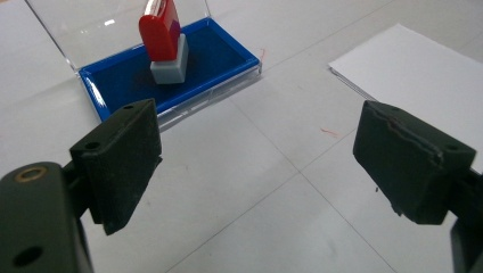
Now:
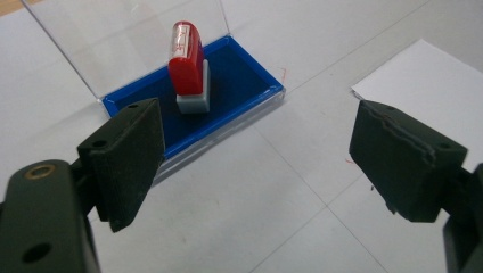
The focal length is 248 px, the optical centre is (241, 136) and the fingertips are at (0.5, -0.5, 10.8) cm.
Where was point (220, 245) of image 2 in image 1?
[186, 208]
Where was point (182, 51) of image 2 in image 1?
[152, 11]
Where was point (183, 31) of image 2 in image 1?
out of view
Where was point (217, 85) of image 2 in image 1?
[194, 60]
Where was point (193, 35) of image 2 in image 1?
[166, 1]
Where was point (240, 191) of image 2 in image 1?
[211, 158]
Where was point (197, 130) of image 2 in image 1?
[170, 97]
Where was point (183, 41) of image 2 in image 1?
[156, 2]
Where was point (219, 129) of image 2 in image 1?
[193, 97]
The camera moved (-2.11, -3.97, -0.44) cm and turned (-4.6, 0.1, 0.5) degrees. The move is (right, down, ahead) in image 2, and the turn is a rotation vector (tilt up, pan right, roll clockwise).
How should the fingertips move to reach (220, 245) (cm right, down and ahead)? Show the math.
Same point in image 1: (186, 208)
Lens distortion: small
Corrected for the turn = (186, 208) rotated by (4.6, -0.1, -0.5) degrees = (187, 187)
Parallax in y = 187 − 245 = -58 px
Pixels from centre = 187 − 136 = 51 px
Depth = (focal length × move down − pixels from centre × move ahead) ÷ parallax = (248 × (-3.97) − 51 × (-0.44)) ÷ (-58) = (-984.56 − (-22.44)) ÷ (-58) = -962.12 ÷ (-58) = 16.6 cm
Right of the camera = (x − centre x) × depth ÷ focal length = (220 − 241) × 16.6 ÷ 248 = -1.4 cm
Down from the camera = (y − centre y) × depth ÷ focal length = (245 − 136) × 16.6 ÷ 248 = 7.3 cm
Offset = (right, down, depth) − fingertips = (-1.4, 7.3, 16.6) − (0.5, -0.5, 10.8) = (-1.9, 7.8, 5.8) cm
Between the fingers? no
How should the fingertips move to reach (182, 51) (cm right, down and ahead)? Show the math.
Same point in image 1: (152, 11)
Lens distortion: small
Corrected for the turn = (152, 11) rotated by (4.6, -0.1, -0.5) degrees = (146, -14)
Parallax in y = -14 − 51 = -65 px
Pixels from centre = -14 − 136 = -150 px
Depth = (focal length × move down − pixels from centre × move ahead) ÷ parallax = (248 × (-3.97) − (-150) × (-0.44)) ÷ (-65) = (-984.56 − 66) ÷ (-65) = -1050.56 ÷ (-65) = 16.2 cm
Right of the camera = (x − centre x) × depth ÷ focal length = (182 − 241) × 16.2 ÷ 248 = -3.9 cm
Down from the camera = (y − centre y) × depth ÷ focal length = (51 − 136) × 16.2 ÷ 248 = -5.6 cm
Offset = (right, down, depth) − fingertips = (-3.9, -5.6, 16.2) − (0.5, -0.5, 10.8) = (-4.4, -5.1, 5.4) cm
Between the fingers? no
